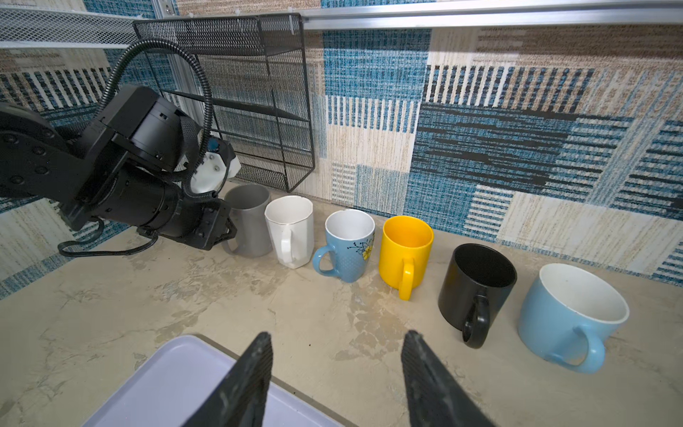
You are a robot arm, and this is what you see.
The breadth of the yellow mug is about 7 cm.
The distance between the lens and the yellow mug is 43 cm.
